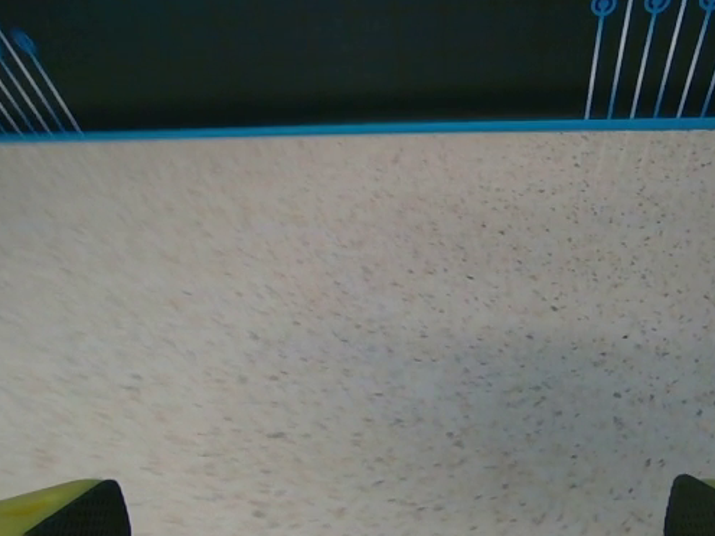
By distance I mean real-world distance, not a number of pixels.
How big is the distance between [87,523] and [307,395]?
0.251 metres

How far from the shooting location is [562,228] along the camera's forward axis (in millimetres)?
385

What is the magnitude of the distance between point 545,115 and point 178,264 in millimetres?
331

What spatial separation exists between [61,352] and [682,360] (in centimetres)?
39.2

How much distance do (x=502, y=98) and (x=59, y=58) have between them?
40.8 centimetres

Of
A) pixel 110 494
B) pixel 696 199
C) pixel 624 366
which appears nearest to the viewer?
pixel 110 494

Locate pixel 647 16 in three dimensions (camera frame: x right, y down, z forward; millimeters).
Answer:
(216, -187, 414)

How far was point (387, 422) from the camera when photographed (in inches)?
12.20

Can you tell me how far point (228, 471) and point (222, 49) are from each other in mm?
365

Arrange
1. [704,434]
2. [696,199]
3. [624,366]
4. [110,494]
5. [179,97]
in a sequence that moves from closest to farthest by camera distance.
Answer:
1. [110,494]
2. [704,434]
3. [624,366]
4. [696,199]
5. [179,97]

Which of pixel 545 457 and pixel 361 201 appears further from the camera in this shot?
pixel 361 201

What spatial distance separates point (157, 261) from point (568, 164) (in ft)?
1.054

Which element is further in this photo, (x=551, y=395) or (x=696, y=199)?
(x=696, y=199)

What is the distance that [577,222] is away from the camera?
15.24 inches

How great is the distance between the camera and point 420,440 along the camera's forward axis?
11.79 inches

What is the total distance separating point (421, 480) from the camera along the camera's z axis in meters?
0.284

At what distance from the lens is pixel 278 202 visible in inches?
17.97

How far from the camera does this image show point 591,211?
1.287 feet

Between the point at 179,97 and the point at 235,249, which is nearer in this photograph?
the point at 235,249

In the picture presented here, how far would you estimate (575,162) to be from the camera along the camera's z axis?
0.430 m

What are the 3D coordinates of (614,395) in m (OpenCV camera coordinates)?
(0.140, 0.070, 0.296)

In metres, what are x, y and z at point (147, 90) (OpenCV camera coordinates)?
(-0.199, -0.168, 0.555)

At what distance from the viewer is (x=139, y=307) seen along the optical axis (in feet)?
1.325
